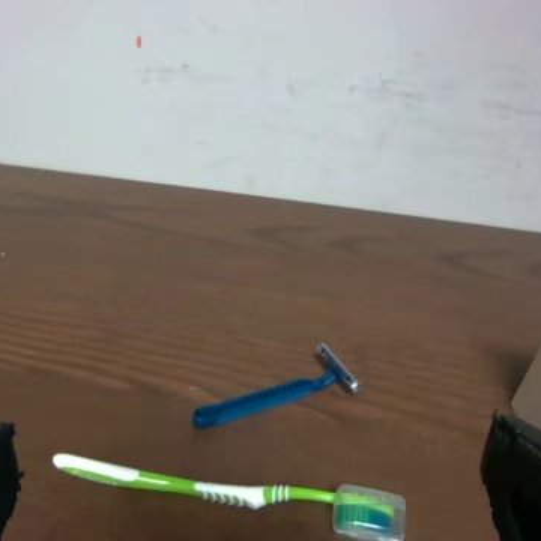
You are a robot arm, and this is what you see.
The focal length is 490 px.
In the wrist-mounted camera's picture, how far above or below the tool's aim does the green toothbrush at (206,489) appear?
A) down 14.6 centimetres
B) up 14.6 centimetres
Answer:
A
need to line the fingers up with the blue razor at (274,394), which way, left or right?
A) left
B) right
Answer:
B
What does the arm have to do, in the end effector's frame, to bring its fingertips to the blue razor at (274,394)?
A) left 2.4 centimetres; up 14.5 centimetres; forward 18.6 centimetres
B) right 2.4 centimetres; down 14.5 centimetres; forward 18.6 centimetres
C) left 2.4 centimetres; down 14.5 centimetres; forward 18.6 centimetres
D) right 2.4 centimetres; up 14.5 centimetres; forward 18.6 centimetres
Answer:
B
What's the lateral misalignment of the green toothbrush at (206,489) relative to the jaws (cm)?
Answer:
Left 1.7 centimetres
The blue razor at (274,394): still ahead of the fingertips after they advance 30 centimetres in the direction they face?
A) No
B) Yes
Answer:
A
